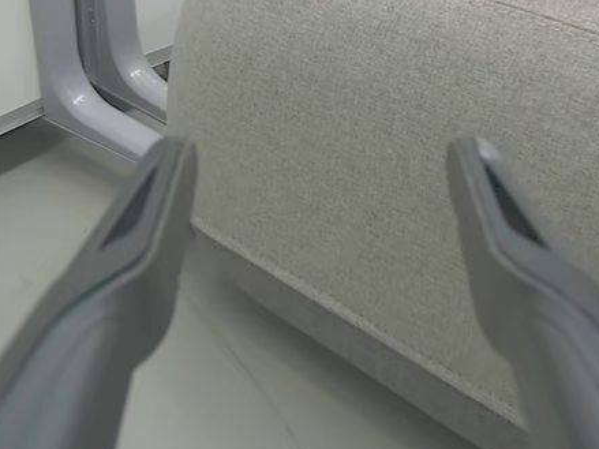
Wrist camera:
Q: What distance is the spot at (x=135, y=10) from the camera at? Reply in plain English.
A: The estimated depth of the spot at (x=135, y=10) from the camera is 73.2 centimeters.
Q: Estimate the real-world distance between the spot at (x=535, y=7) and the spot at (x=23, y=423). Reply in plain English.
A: The distance from the spot at (x=535, y=7) to the spot at (x=23, y=423) is 29.4 centimeters.
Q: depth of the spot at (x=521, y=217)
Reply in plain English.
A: Seen from the camera, the spot at (x=521, y=217) lies at a depth of 8.0 centimeters.
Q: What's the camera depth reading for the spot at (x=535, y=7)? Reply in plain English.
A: The estimated depth of the spot at (x=535, y=7) from the camera is 29.8 centimeters.
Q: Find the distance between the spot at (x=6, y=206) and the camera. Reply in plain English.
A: The spot at (x=6, y=206) appears at a camera distance of 67.2 centimeters.
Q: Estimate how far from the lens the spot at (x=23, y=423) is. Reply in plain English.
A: Along the camera's viewing axis, the spot at (x=23, y=423) is 6.8 centimeters out.
